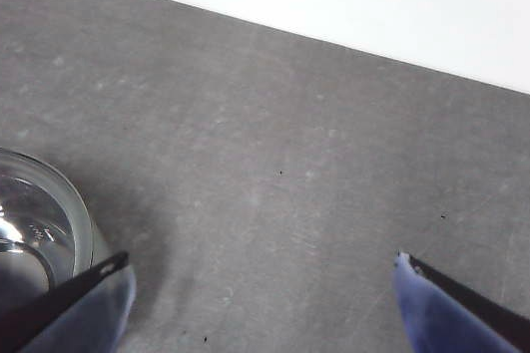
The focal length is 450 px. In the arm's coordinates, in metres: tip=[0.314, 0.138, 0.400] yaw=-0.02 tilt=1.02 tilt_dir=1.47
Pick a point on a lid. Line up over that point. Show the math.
Lid: pixel (7, 228)
Spot straight below the gripper: below the image
Error right in the image ≈ -0.223 m
Error up in the image ≈ 0.175 m
Image right, in the arm's axes = (cos(yaw), sin(yaw)) = (cos(-0.02), sin(-0.02)) = (1.000, -0.020)
Image up, in the arm's axes = (-sin(yaw), cos(yaw)) = (0.020, 1.000)
Move = error right · image right + error up · image up = -0.223 · (1.000, -0.020) + 0.175 · (0.020, 1.000) = (-0.220, 0.179) m
Target = tip + move = (0.314, 0.138) + (-0.220, 0.179) = (0.094, 0.317) m
Length of the move = √((-0.220)² + 0.179²) = 0.284 m
Lined up to begin with (within 0.02 m)? 0.284 ≥ 0.02, so no
